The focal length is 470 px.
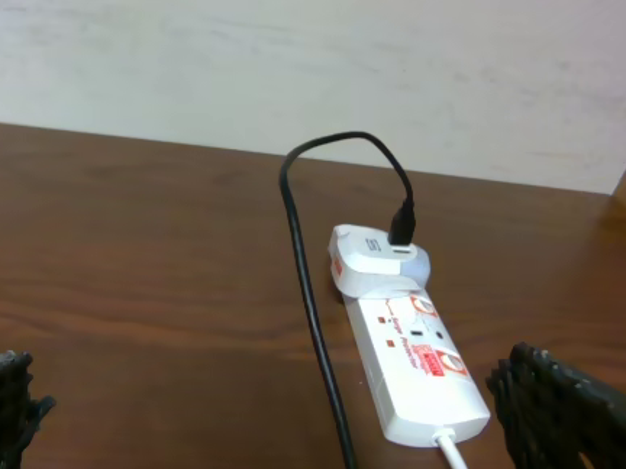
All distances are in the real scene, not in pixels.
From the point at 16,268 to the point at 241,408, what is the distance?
209mm

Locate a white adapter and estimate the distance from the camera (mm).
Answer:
(377, 259), 354 mm

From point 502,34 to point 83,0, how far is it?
1.576 ft

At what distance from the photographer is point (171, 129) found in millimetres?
573

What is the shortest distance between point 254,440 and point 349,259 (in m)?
0.15

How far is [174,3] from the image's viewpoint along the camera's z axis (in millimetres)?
498

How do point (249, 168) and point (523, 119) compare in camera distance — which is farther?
point (523, 119)

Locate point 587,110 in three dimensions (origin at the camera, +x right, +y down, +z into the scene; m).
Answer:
(0.348, -0.160, 0.644)

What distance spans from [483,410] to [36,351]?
0.28 meters

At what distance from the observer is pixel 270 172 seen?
561 mm

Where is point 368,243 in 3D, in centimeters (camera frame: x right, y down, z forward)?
(4.0, 0.7, 36.3)

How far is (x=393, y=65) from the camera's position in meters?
0.57

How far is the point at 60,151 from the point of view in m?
0.51

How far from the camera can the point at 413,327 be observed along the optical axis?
0.34 metres

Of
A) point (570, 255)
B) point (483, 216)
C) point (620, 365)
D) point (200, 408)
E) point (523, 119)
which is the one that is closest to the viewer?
point (200, 408)

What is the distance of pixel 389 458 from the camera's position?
27.5cm

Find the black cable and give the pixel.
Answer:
(305, 298)

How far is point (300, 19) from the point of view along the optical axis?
53.0 cm

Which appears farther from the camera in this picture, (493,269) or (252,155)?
(252,155)
